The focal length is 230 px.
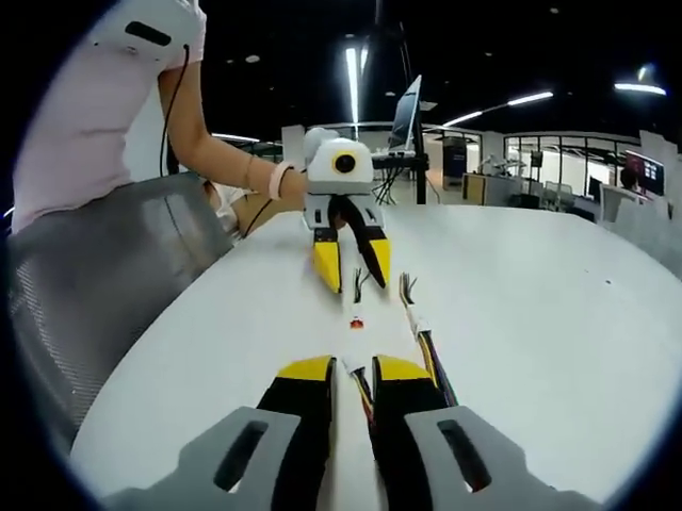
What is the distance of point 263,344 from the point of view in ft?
0.51

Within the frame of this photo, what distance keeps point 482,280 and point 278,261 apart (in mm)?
261

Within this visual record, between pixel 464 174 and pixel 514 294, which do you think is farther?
pixel 464 174

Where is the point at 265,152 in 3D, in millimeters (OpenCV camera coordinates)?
(-2244, -2934, 5359)

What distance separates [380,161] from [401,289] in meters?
0.47

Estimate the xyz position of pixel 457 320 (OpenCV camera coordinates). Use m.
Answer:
(0.090, 0.050, 0.166)

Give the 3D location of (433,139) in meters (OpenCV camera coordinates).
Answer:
(2.104, -3.000, 4.766)

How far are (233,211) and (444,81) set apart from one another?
4459 mm

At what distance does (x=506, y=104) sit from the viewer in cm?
316.3

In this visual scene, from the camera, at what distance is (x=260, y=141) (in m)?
5.19

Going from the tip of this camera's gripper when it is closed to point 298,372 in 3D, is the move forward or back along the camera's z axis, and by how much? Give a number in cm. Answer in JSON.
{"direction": "back", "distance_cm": 3.7}

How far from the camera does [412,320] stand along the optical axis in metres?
0.17

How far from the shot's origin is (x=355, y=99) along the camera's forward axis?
4.00m

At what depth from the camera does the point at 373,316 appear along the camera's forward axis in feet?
0.60

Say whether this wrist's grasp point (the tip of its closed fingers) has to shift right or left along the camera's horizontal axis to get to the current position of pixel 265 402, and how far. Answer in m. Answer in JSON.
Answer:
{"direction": "left", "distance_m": 0.041}

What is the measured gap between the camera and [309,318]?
185 mm

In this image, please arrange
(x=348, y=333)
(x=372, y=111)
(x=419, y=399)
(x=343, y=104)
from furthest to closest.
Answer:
(x=372, y=111), (x=343, y=104), (x=348, y=333), (x=419, y=399)

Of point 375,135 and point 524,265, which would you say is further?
point 375,135

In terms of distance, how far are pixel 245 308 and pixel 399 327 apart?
143 mm

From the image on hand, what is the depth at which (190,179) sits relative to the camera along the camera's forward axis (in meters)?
0.31

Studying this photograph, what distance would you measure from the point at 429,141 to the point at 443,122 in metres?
0.80

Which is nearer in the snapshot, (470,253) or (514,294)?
(514,294)

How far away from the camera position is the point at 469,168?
16.726 ft

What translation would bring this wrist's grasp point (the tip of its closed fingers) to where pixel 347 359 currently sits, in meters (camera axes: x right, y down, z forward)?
(-0.012, 0.010, 0.013)

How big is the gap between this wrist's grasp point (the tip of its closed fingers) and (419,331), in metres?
0.05

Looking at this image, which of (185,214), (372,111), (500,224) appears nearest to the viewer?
(185,214)

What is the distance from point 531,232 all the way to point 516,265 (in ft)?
0.74
